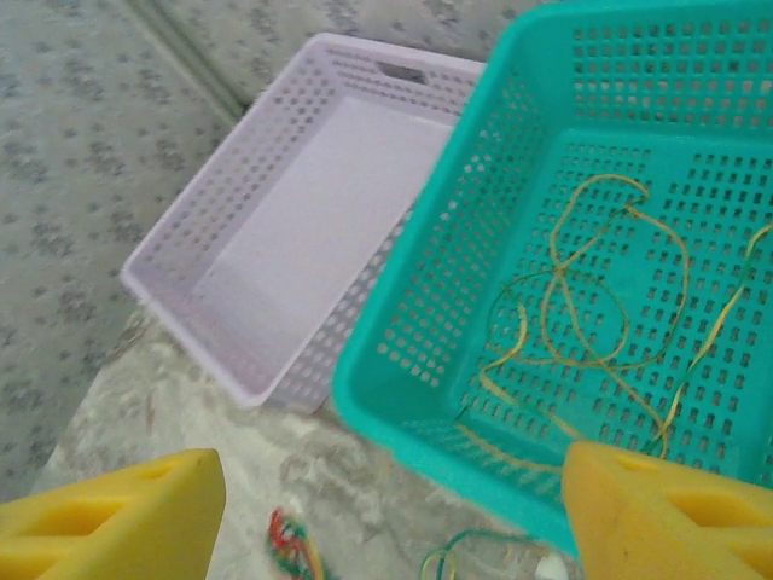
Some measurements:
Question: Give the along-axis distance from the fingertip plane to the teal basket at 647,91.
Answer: 32.7 centimetres

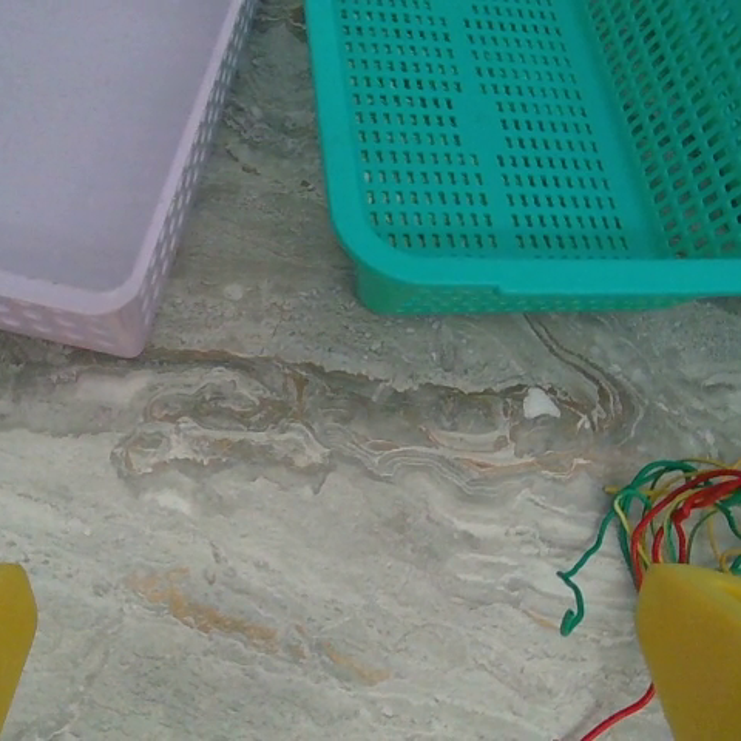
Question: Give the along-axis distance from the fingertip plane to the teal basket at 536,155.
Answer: 35.0 centimetres

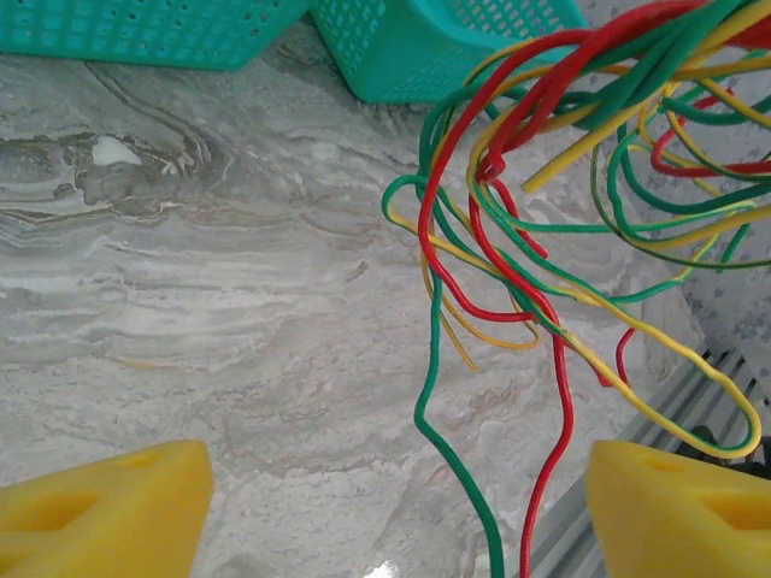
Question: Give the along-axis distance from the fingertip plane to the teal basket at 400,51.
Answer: 27.8 centimetres

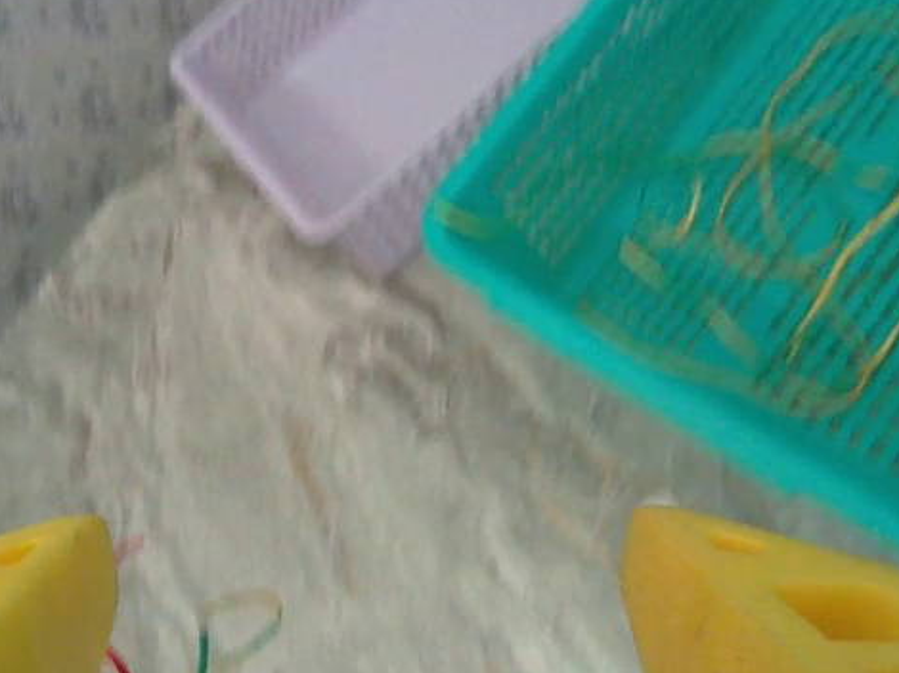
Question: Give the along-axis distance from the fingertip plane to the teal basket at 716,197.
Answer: 31.9 centimetres

